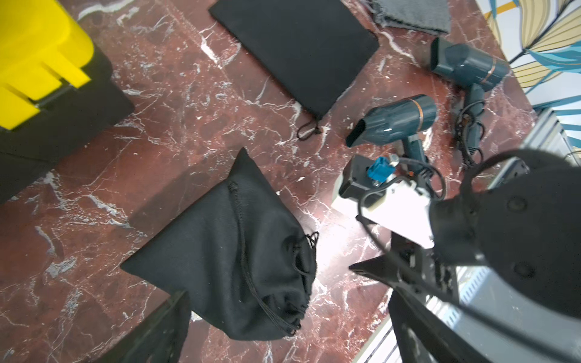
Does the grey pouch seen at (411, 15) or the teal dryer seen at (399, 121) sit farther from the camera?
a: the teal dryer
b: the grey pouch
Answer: b: the grey pouch
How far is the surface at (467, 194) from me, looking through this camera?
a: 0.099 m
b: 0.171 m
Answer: b: 0.171 m
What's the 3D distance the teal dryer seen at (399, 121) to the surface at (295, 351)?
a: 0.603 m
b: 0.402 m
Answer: b: 0.402 m
